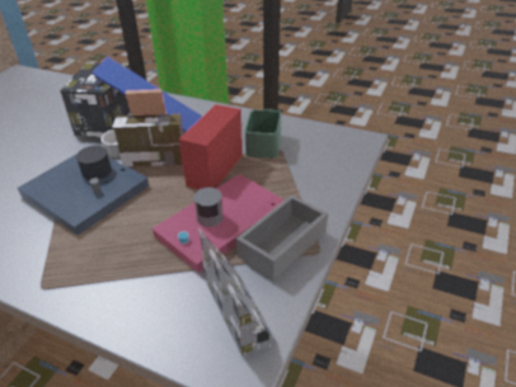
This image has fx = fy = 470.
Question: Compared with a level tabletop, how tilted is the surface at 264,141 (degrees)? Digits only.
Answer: 90

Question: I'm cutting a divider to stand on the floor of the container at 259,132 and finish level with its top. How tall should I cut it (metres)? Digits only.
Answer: 0.05

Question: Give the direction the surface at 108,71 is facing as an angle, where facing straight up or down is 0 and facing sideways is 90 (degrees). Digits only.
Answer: 33

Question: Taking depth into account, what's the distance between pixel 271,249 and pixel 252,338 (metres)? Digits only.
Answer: 0.16

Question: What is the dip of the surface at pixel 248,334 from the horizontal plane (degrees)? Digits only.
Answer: 90

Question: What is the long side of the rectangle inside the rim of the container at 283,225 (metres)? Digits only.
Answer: 0.11

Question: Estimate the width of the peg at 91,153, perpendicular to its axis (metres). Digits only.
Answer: 0.05

